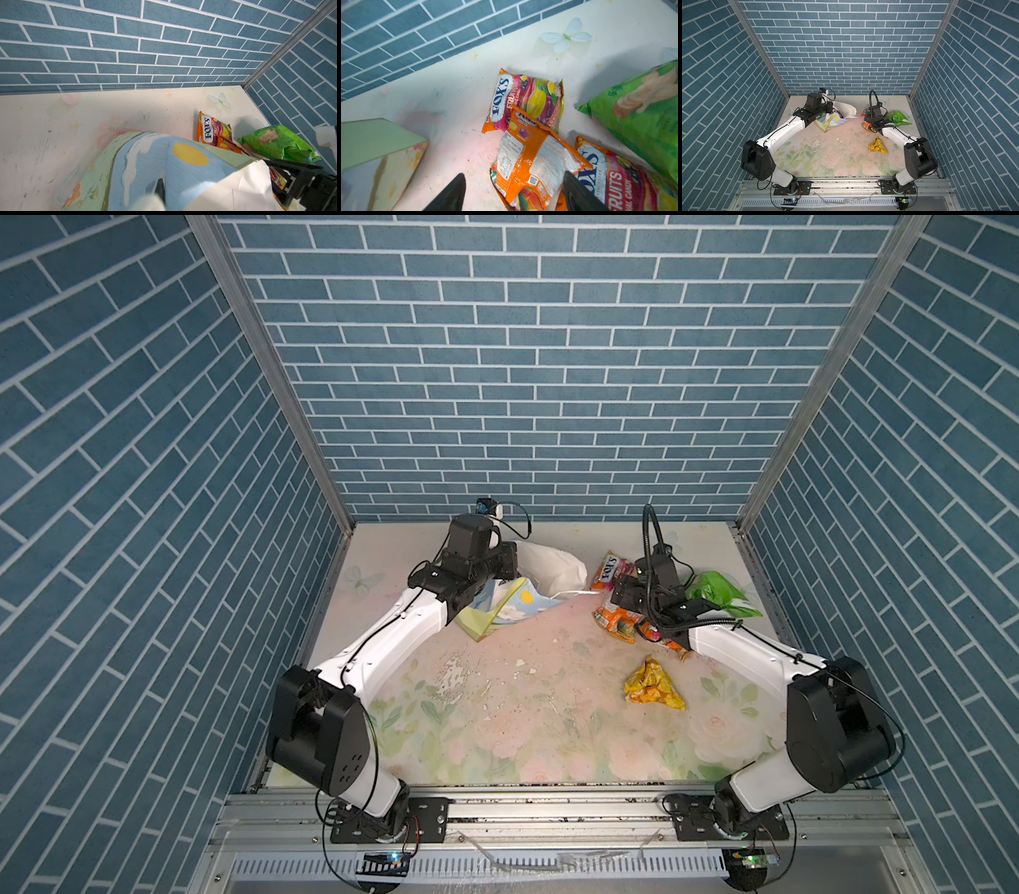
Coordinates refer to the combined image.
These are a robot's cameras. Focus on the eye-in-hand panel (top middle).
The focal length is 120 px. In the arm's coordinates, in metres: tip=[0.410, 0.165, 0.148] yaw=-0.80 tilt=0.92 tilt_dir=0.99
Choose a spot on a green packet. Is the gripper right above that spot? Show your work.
Green packet: at (641, 113)
Where the gripper would land: (527, 173)
Error right in the image: about 0.131 m
Error up in the image: about 0.056 m
Image right, in the arm's axes = (cos(yaw), sin(yaw)) = (cos(-0.80), sin(-0.80)) = (0.697, -0.717)
Image up, in the arm's axes = (-sin(yaw), cos(yaw)) = (0.717, 0.697)
Move = error right * image right + error up * image up = 0.131 * (0.697, -0.717) + 0.056 * (0.717, 0.697) = (0.131, -0.055) m
Target = tip + move = (0.410, 0.165) + (0.131, -0.055) = (0.541, 0.110) m
Distance to move = sqrt(0.131^2 + (-0.055)^2) = 0.142 m
Lined up (within 0.02 m)? 0.142 >= 0.02, so no
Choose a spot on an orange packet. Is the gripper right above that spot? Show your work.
Orange packet: at (532, 160)
Where the gripper would land: (527, 173)
Error right in the image: about 0.009 m
Error up in the image: about 0.015 m
Image right, in the arm's axes = (cos(yaw), sin(yaw)) = (cos(-0.80), sin(-0.80)) = (0.697, -0.717)
Image up, in the arm's axes = (-sin(yaw), cos(yaw)) = (0.717, 0.697)
Move = error right * image right + error up * image up = 0.009 * (0.697, -0.717) + 0.015 * (0.717, 0.697) = (0.017, 0.004) m
Target = tip + move = (0.410, 0.165) + (0.017, 0.004) = (0.427, 0.169) m
Distance to move = sqrt(0.017^2 + 0.004^2) = 0.017 m
Lined up (within 0.02 m)? 0.017 < 0.02, so yes
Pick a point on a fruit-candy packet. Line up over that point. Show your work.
Fruit-candy packet: at (524, 102)
Where the gripper would land: (527, 173)
Error right in the image: about 0.001 m
Error up in the image: about 0.108 m
Image right, in the arm's axes = (cos(yaw), sin(yaw)) = (cos(-0.80), sin(-0.80)) = (0.697, -0.717)
Image up, in the arm's axes = (-sin(yaw), cos(yaw)) = (0.717, 0.697)
Move = error right * image right + error up * image up = 0.001 * (0.697, -0.717) + 0.108 * (0.717, 0.697) = (0.078, 0.075) m
Target = tip + move = (0.410, 0.165) + (0.078, 0.075) = (0.488, 0.240) m
Distance to move = sqrt(0.078^2 + 0.075^2) = 0.108 m
Lined up already (within 0.02 m)? 0.108 >= 0.02, so no
